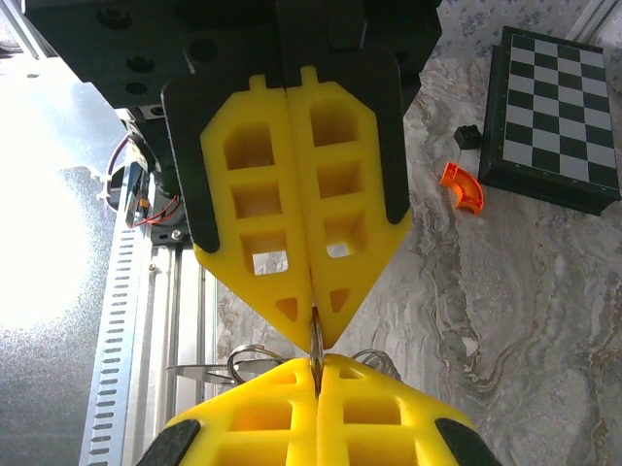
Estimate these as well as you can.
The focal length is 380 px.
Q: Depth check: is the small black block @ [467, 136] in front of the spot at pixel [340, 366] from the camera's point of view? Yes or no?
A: No
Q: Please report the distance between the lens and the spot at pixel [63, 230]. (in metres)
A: 0.49 m
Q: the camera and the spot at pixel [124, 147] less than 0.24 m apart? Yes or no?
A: No
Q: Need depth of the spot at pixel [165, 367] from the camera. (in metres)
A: 0.41 m
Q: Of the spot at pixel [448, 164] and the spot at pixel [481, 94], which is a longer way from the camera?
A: The spot at pixel [481, 94]
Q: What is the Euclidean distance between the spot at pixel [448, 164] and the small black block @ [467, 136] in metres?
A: 0.07 m
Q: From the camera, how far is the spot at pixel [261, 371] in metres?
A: 0.41 m
